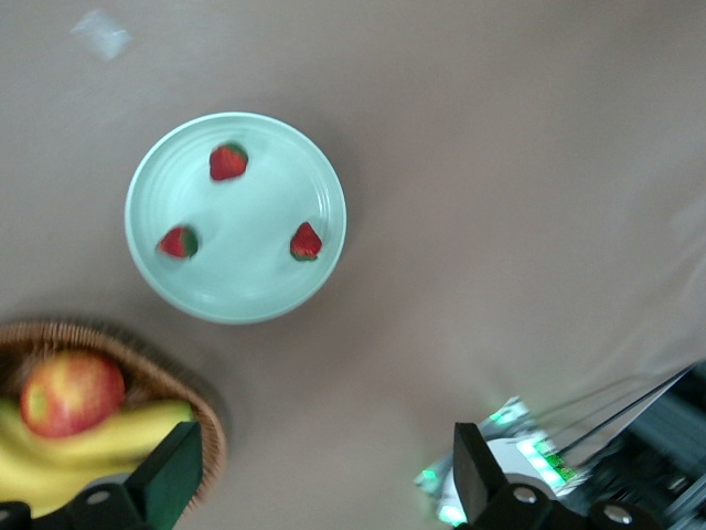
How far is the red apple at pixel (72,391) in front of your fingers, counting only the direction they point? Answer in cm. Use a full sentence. Along where the gripper points, the separation between its tips and the red apple at pixel (72,391) is 18.8 cm.
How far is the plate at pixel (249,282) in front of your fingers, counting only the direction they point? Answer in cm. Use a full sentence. Along where the gripper points, the separation between its tips and the plate at pixel (249,282) is 27.6 cm.
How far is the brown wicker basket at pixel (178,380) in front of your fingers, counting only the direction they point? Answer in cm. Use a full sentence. Along where the gripper points, the separation between its tips and the brown wicker basket at pixel (178,380) is 26.1 cm.
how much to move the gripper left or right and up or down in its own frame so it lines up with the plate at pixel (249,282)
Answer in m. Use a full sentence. The sideways and vertical offset from the gripper's axis to the plate at pixel (249,282) is 0.099 m left and 0.026 m up.
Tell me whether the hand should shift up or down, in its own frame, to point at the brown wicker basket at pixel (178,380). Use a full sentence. In the tool frame, the vertical direction toward the brown wicker basket at pixel (178,380) is down.
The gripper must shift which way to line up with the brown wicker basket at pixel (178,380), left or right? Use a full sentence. Measured against the claw, the brown wicker basket at pixel (178,380) lies left.
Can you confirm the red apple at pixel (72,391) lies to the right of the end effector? No
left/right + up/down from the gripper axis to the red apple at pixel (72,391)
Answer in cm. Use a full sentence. In the tool frame, pointing the fingers straight at the red apple at pixel (72,391) calls for a shift of 22.9 cm left and 5.7 cm down.
